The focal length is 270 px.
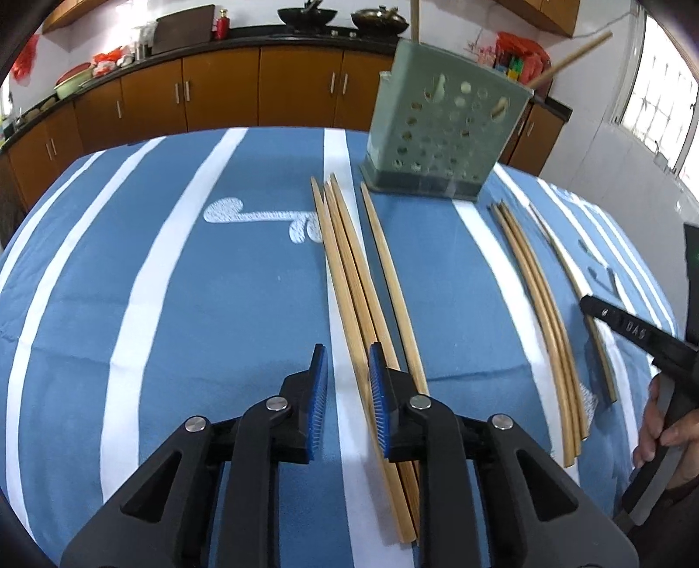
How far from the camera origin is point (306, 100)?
1.060m

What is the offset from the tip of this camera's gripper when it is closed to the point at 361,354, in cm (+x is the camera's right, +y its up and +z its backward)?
(0.7, -0.2, -0.7)

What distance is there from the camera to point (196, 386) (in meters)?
0.112

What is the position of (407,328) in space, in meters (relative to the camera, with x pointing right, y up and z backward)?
(0.033, -0.025, -0.148)

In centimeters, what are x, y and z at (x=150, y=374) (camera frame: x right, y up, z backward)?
(-10.5, -4.8, -10.9)

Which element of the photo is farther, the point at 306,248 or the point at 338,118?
the point at 338,118

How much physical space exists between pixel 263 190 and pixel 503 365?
22.8cm

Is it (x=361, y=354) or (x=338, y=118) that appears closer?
(x=361, y=354)

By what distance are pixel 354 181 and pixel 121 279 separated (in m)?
0.217

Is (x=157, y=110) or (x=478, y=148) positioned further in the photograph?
(x=157, y=110)

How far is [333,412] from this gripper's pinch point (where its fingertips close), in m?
0.030

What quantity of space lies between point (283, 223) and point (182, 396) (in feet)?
0.448

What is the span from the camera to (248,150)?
0.263 m

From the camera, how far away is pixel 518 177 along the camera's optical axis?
36.4 centimetres

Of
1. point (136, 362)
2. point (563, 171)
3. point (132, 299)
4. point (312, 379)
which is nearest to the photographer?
point (312, 379)

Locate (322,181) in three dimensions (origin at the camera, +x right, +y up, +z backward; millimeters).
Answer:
(-24, 94, -238)

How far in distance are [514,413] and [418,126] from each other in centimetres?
21.9

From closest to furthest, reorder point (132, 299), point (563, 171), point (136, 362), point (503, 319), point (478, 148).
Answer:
point (136, 362), point (132, 299), point (503, 319), point (478, 148), point (563, 171)

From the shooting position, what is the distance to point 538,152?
136.6 cm

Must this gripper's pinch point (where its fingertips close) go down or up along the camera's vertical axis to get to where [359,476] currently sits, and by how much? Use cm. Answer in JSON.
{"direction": "down", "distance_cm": 5.2}

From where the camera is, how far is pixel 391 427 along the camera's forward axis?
0.221 ft

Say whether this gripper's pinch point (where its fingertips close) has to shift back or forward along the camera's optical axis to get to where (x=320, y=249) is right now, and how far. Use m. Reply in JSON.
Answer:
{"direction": "forward", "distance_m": 0.051}

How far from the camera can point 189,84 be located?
2.729 feet

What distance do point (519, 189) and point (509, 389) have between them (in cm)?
32.2

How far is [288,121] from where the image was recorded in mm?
1131

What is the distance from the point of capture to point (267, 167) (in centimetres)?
24.3

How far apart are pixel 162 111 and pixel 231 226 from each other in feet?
4.458
